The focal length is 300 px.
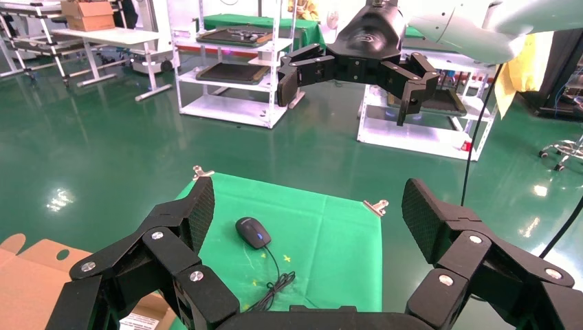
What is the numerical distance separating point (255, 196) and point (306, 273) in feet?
1.04

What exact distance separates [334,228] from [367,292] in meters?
0.20

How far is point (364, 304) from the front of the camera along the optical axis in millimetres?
649

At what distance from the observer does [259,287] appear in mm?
664

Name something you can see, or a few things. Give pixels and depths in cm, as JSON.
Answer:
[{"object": "mouse", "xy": [254, 231], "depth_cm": 76.3}]

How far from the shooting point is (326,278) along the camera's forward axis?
69.4 centimetres

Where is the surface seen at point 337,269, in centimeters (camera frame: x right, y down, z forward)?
(10.9, 24.3, 72.1)

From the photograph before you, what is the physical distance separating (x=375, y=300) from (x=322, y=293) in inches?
4.66

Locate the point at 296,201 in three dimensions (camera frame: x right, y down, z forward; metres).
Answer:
(0.014, 0.101, 0.931)

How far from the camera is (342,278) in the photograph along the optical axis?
0.70m

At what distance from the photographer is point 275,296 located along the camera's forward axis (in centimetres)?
64.6

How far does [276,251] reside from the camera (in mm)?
753

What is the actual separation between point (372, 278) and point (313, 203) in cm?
29.4

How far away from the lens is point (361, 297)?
25.97 inches

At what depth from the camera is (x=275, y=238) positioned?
2.596ft
